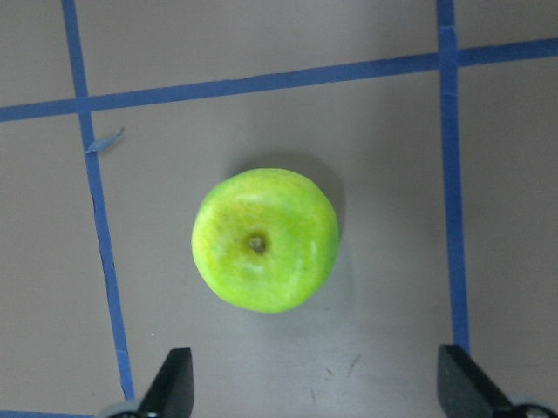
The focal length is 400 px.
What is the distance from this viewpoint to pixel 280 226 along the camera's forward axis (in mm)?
201

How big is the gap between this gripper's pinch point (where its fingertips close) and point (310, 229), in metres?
0.063

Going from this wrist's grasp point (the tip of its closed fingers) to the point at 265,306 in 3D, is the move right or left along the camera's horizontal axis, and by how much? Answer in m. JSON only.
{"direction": "left", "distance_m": 0.021}

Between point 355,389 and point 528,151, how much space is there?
18.9cm

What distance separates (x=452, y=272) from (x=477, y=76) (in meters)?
0.119

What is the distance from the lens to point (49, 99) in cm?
28.2

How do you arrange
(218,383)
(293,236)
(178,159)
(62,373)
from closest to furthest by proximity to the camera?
(293,236) < (178,159) < (218,383) < (62,373)

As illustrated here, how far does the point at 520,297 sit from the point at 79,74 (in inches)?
12.69

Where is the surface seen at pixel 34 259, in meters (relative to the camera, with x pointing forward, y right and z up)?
(0.304, -0.186, -0.037)

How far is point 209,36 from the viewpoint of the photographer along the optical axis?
25.7 centimetres

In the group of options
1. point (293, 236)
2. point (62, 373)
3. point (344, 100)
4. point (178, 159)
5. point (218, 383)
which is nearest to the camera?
point (293, 236)

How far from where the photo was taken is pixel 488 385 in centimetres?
11.5

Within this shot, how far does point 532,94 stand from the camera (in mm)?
233

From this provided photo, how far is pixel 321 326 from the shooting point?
275 millimetres

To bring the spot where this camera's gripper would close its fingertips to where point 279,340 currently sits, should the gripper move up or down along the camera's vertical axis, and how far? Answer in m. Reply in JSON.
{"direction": "down", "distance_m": 0.033}

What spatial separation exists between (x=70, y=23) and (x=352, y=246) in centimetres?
24.1

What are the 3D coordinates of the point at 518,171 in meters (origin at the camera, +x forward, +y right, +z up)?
(0.240, 0.141, 0.024)

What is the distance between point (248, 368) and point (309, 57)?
0.706 ft

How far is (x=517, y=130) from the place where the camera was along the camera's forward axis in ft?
0.777

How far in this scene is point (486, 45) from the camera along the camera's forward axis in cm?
23.2

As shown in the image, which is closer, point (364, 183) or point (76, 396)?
point (364, 183)

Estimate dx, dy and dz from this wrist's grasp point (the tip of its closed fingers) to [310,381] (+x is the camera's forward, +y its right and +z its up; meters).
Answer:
(0.122, 0.008, -0.062)

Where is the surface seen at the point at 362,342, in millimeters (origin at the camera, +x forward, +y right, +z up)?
(272, 54, -89)

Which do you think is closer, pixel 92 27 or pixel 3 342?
pixel 92 27

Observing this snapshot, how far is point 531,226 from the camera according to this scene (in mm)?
243

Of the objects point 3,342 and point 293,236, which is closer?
point 293,236

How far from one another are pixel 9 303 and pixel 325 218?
0.267 m
